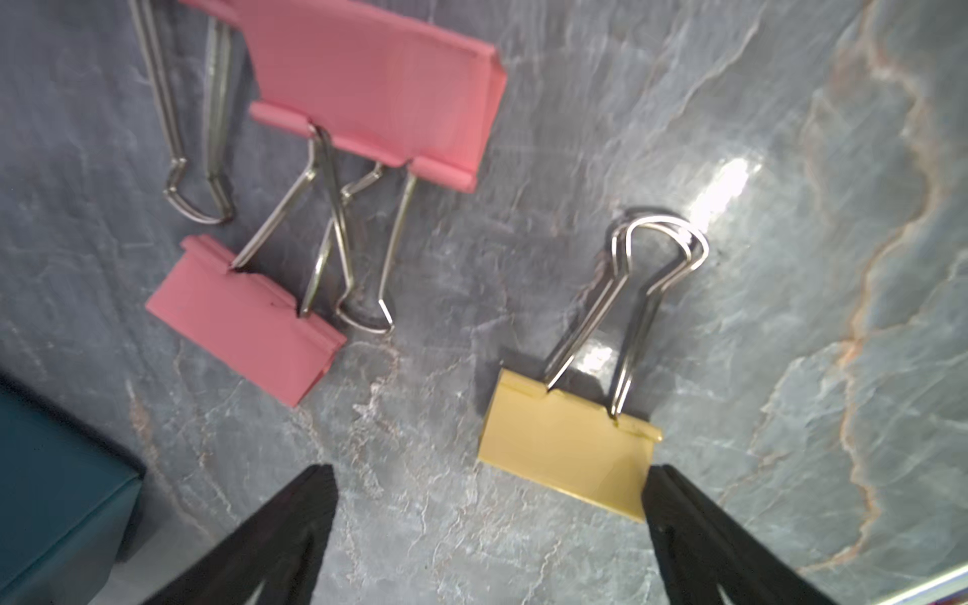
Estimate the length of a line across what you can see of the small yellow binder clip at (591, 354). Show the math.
Actual size ≈ 7.2 cm
Edge pixels: (559, 490), (624, 222)
Size in the image = sqrt((624 - 559)^2 + (490 - 222)^2) = 276 px
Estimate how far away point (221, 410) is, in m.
0.147
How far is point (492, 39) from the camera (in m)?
0.074
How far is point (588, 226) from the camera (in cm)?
8.6
